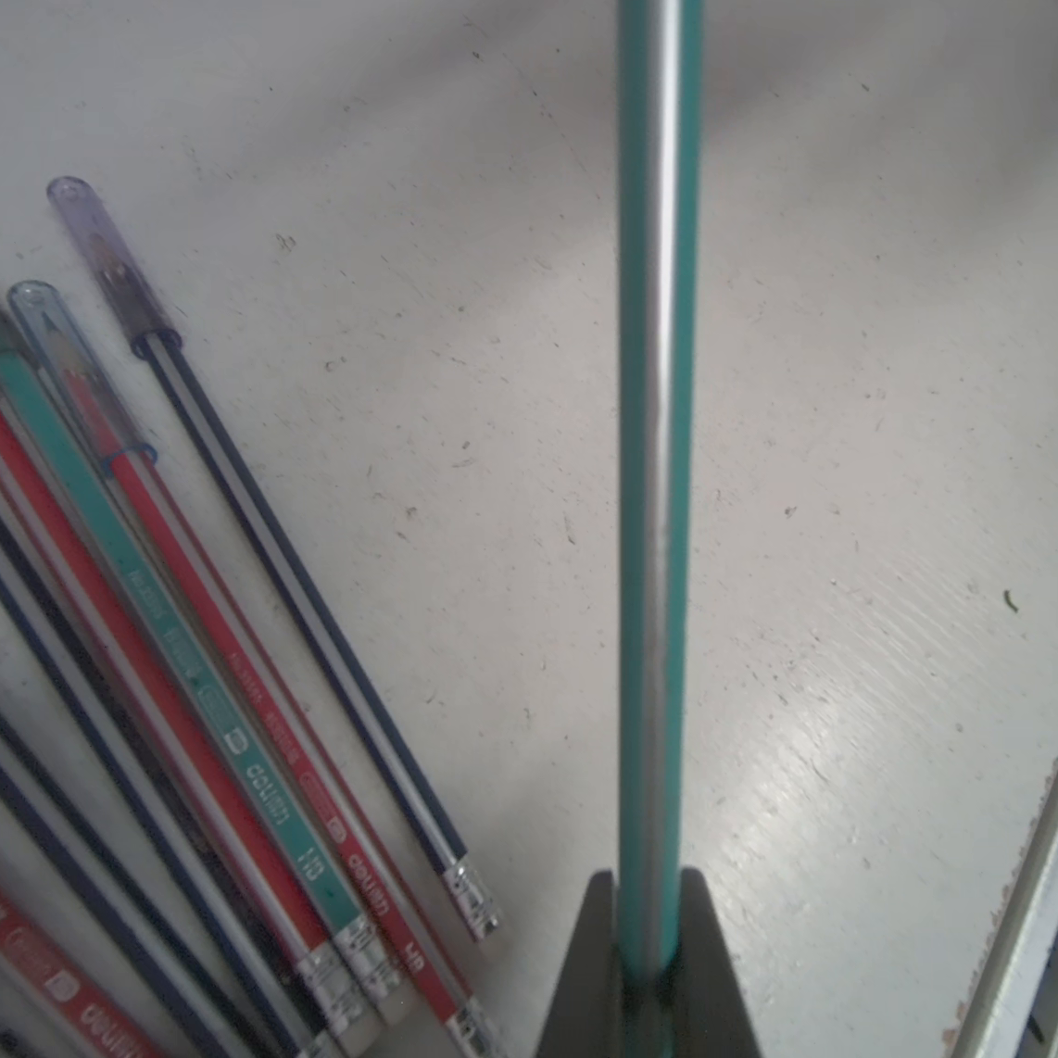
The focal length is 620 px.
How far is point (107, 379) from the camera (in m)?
0.146
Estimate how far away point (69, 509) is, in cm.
13.8
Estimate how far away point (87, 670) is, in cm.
12.6
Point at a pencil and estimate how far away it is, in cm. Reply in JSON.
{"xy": [154, 336], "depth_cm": 14.9}
